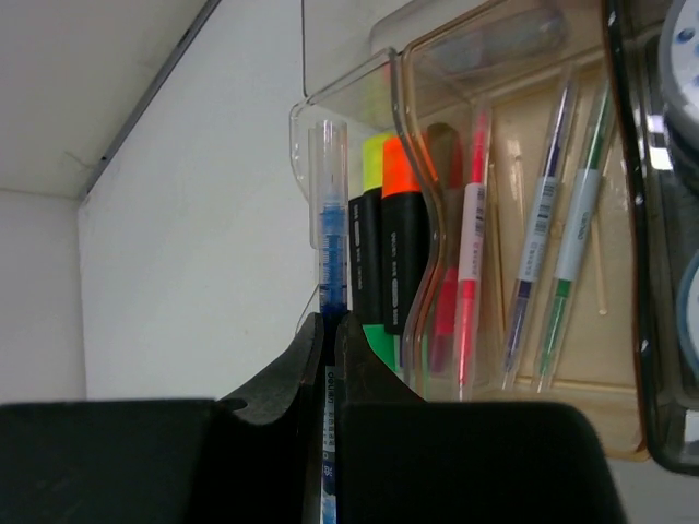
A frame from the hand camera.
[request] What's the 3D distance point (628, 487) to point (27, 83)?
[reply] 682 mm
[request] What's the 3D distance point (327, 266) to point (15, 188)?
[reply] 776 mm
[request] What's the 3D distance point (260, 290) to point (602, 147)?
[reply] 264 mm
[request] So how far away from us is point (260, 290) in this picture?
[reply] 360 mm
